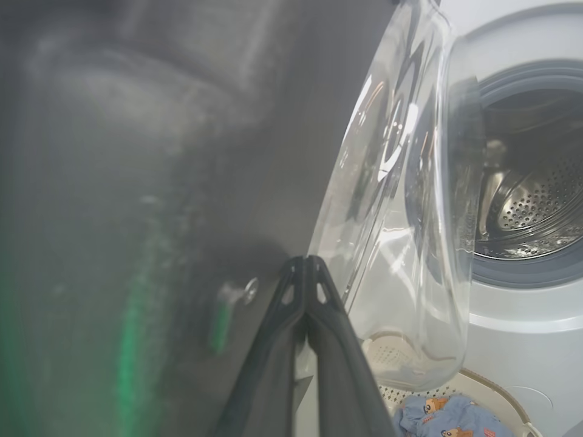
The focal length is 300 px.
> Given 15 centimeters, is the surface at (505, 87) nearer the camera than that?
No
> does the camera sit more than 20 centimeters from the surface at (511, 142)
Yes
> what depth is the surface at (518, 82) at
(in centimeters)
Depth: 34.5 centimeters.
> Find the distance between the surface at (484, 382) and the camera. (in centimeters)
Roughly 48.8 centimeters from the viewpoint.
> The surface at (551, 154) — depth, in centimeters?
Approximately 38.3 centimeters.
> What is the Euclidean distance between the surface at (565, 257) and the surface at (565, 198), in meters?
Roughly 0.090 meters.
